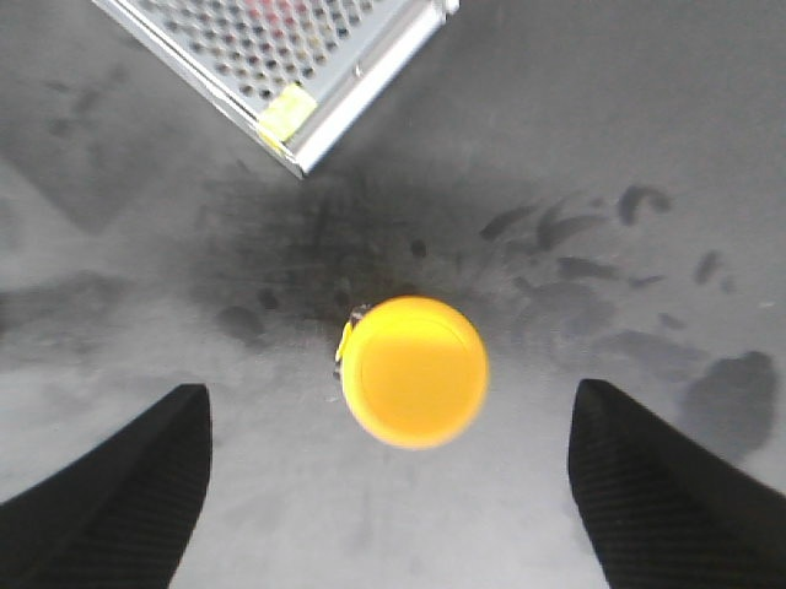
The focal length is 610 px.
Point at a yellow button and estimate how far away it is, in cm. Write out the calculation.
Position in the image: (415, 362)
Edge pixels: (415, 297), (415, 447)
Apparent span = 447 − 297 = 150 px
Actual span ≈ 3.9 cm
Distance from the camera = focal length × actual span ÷ apparent span = 610 × 3.9 ÷ 150 = 15.9 cm
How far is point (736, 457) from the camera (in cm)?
24.0
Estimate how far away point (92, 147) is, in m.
0.232
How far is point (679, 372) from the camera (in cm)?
24.1
